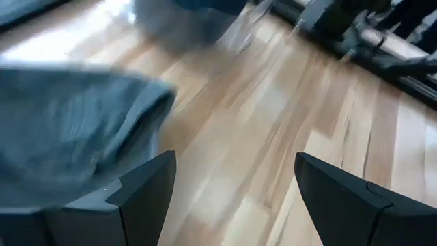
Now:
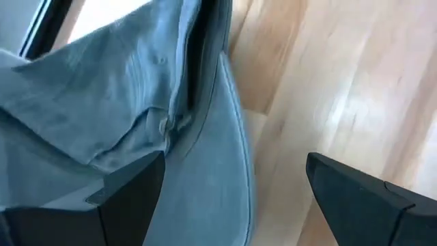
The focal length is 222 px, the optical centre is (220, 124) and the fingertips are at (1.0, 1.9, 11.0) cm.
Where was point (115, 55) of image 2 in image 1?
[65, 90]
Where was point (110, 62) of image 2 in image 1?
[57, 93]
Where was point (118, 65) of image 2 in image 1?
[63, 98]
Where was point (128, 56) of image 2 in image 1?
[75, 95]
